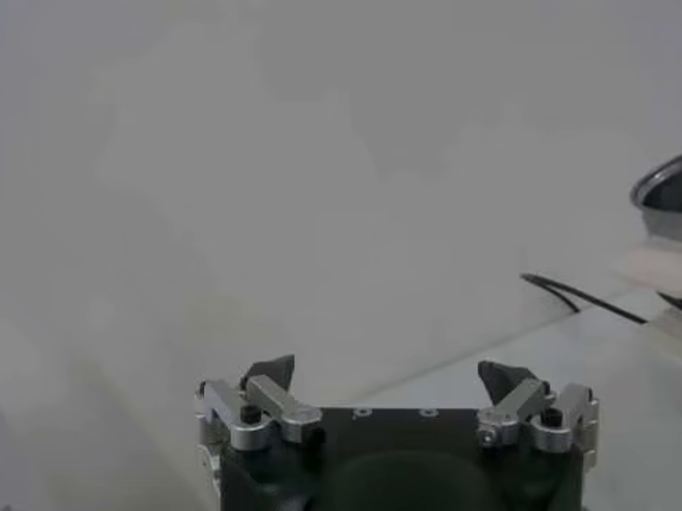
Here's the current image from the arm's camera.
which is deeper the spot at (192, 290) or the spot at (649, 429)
spot at (192, 290)
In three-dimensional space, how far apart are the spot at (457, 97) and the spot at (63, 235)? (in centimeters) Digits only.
55.3
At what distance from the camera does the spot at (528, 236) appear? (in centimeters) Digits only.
65.1
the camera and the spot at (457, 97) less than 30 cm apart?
No.
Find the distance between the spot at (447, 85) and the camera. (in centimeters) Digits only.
60.5
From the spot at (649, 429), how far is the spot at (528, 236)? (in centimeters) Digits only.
30.6
